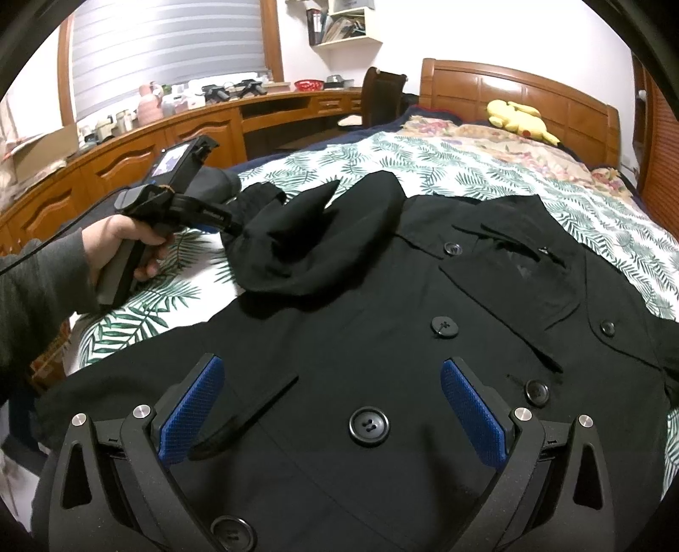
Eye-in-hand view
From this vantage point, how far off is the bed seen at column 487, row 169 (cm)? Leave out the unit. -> 55.8
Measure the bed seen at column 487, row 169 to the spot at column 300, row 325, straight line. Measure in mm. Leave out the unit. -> 659
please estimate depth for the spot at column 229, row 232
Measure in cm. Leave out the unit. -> 30.5
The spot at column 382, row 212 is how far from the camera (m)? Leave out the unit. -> 0.269
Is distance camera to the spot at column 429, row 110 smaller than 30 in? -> No
